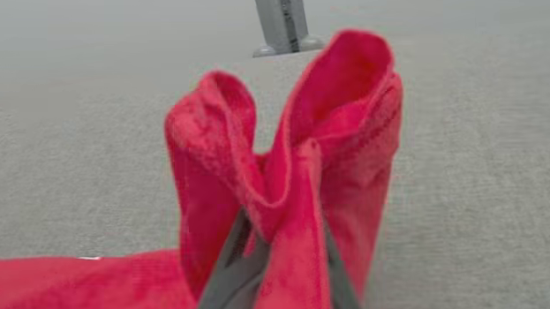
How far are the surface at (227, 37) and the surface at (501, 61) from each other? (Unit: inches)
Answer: about 17.9 inches
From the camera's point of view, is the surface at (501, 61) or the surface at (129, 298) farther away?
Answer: the surface at (501, 61)
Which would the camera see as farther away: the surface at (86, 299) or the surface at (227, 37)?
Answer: the surface at (227, 37)
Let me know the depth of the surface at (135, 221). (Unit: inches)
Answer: about 9.1 inches
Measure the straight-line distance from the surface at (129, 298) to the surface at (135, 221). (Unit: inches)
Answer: about 2.0 inches
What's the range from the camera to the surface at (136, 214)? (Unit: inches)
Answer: about 9.3 inches
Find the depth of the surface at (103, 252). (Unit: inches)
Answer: about 8.6 inches
